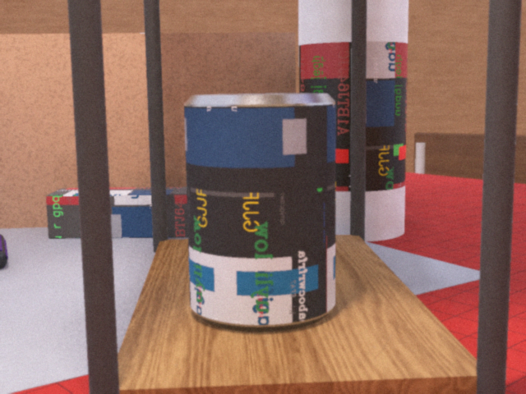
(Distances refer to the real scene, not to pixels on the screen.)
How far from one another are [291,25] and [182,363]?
3241mm

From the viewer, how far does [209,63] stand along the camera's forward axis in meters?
0.63

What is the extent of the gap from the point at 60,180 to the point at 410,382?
435 millimetres

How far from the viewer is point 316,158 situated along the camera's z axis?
1.064 ft

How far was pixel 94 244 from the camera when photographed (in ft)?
0.83

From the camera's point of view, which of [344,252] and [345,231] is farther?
[345,231]

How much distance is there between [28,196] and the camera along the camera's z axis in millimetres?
629

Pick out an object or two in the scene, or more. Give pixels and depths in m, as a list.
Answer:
- can (261, 208): 0.317 m

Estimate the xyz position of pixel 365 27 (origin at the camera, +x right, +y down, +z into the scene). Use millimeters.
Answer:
(75, -124, 515)

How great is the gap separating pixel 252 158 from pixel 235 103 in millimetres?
25

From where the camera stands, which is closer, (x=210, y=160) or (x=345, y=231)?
(x=210, y=160)

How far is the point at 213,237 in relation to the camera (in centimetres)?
32.7

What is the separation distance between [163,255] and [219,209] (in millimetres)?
171

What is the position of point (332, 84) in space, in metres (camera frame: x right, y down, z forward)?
(0.053, -0.087, 0.544)

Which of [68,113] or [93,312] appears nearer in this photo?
[93,312]

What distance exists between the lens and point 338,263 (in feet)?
1.50

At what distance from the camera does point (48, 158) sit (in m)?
0.63

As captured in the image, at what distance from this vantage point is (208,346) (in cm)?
31.3
